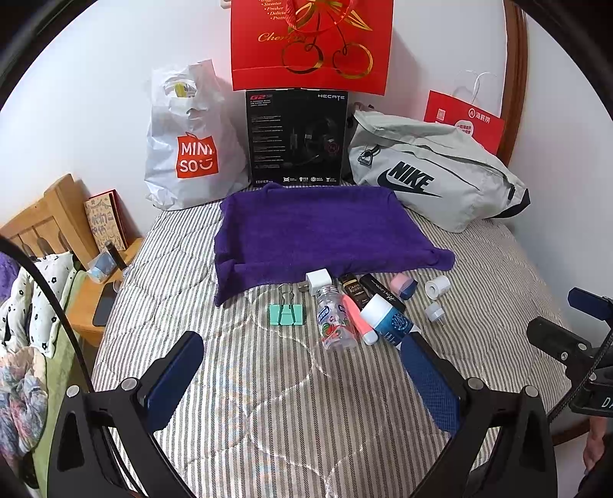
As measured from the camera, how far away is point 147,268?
1.180ft

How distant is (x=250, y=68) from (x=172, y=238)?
374 mm

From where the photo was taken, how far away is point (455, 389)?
61 millimetres

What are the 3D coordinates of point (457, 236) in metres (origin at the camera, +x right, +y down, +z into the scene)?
(0.336, -0.062, 0.429)

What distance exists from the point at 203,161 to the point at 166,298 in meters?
0.260

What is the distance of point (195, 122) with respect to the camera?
31.7 cm

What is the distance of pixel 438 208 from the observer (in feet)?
1.371

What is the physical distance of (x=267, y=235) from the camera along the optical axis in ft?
1.333

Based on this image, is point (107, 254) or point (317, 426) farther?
point (107, 254)

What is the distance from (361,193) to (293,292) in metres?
0.274

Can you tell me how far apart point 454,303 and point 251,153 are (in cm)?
49.3

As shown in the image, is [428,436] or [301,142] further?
[301,142]

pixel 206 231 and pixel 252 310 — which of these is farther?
pixel 206 231

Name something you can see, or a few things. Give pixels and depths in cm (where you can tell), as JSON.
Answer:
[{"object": "small white roll", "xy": [438, 286], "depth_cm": 30.5}, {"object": "purple towel", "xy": [318, 226], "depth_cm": 42.5}, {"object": "tiny white plug adapter", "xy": [435, 312], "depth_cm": 27.9}, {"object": "grey Nike bag", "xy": [433, 172], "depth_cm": 39.2}, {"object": "clear little bottle", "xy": [333, 322]}, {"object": "black tube", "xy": [381, 293]}]

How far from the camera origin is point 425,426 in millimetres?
192

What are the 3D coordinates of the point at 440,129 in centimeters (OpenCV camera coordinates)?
(29.0, -28.8, 37.4)

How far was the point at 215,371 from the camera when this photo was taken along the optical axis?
0.245m

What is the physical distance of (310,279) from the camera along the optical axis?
0.315 m
